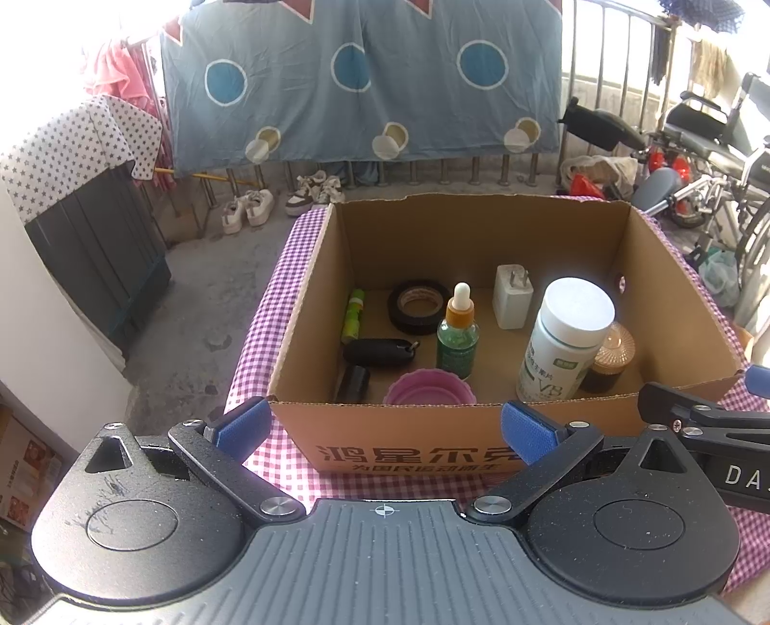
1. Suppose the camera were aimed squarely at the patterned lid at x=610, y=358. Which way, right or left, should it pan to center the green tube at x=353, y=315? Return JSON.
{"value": "left"}
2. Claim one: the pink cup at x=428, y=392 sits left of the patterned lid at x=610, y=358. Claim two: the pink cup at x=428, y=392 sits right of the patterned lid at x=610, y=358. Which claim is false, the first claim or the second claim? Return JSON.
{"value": "the second claim"}
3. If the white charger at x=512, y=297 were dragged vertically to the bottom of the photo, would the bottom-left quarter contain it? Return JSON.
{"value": "no"}
